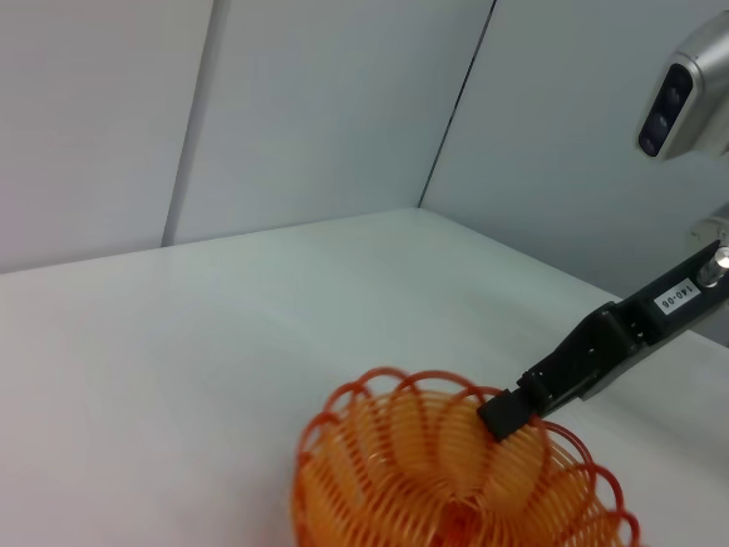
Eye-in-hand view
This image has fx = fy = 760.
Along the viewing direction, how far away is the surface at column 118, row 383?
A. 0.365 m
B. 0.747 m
A
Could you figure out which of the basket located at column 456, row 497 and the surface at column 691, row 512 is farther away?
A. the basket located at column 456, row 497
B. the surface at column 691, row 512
B
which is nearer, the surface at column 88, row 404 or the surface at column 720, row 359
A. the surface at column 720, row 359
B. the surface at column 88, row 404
B
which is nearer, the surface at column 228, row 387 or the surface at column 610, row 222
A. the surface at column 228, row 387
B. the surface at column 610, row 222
A
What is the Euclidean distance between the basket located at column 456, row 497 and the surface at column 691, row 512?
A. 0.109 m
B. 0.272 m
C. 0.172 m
C
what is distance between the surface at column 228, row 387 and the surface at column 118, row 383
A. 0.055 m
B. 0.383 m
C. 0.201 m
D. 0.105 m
A
